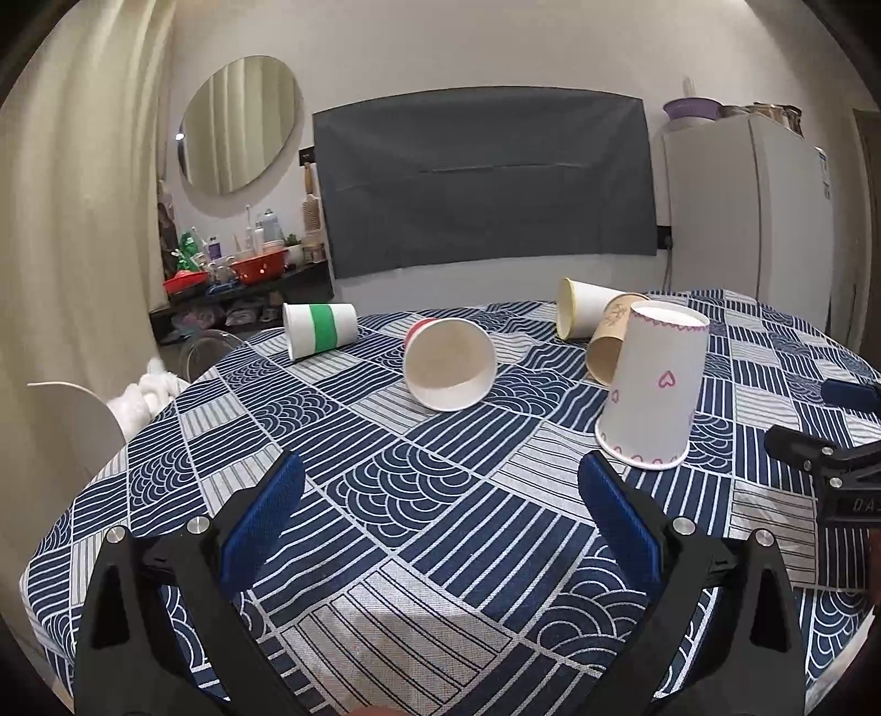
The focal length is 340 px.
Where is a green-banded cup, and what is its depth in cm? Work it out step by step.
Pixel: (320, 330)
Edge pixels: (317, 304), (326, 351)
Span in the image = √((326 − 317)² + (351 − 304)²) = 48 px
Real span ≈ 6.1 cm
Distance = focal length × real span / span in the image = 340 × 6.1 / 48 = 43.2 cm
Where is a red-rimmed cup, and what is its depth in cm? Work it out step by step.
Pixel: (449, 363)
Edge pixels: (402, 365), (498, 365)
Span in the image = 498 − 402 = 96 px
Real span ≈ 7.6 cm
Distance = focal length × real span / span in the image = 340 × 7.6 / 96 = 26.9 cm
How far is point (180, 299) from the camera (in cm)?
89.7
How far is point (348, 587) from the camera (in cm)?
13.0
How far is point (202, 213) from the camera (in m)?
0.999
